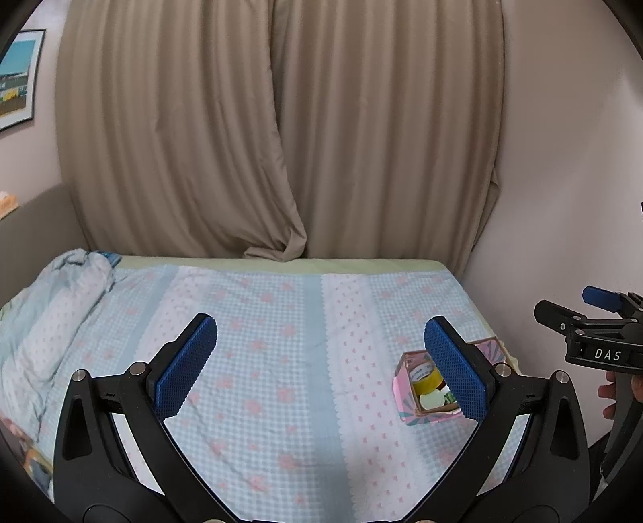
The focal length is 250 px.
How far away does the box seen at <402, 392> sit from the point where this was shot (m)? 0.507m.
depth of the spot at <197, 228> relative to the spot at <352, 372>, how much more
(in m) 0.410m.
What's the difference between how far the spot at <293, 308> is and how far the spot at <422, 340> is from the camera (m)? 0.118m.
Estimate the distance from the camera to the spot at <469, 201>. (in m) 0.988m.
What is the depth value of the spot at <127, 181> (m)? 0.855m.
